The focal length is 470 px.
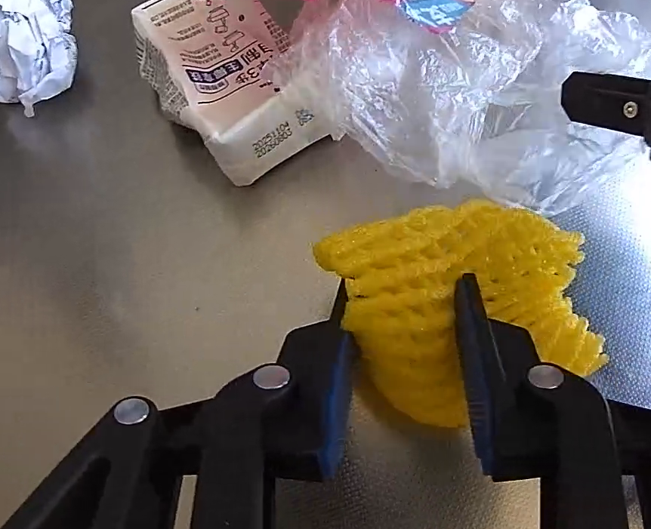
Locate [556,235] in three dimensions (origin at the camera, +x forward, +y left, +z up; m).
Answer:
(0.113, -0.061, 0.006)

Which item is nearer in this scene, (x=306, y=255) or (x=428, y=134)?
(x=428, y=134)

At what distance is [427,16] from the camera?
4.56 inches

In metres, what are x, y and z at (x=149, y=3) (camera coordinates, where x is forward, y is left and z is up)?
(0.151, 0.073, 0.095)

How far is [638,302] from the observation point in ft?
0.439

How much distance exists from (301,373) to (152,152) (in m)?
0.110

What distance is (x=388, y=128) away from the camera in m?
0.122

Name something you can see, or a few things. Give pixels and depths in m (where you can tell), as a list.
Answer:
- white carton (214,65): 0.146 m
- steel counter (32,291): 0.138 m
- crumpled paper ball (21,42): 0.142 m
- yellow foam net (485,246)

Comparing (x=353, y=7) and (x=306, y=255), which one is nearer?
(x=353, y=7)

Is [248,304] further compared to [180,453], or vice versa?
[248,304]

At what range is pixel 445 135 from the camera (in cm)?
12.0

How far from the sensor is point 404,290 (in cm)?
10.9

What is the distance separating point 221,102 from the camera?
0.137 m

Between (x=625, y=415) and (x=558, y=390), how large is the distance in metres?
0.015

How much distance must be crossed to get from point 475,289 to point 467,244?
0.014 m

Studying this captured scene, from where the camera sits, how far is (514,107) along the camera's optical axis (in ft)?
0.402

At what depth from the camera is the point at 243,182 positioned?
5.95 inches
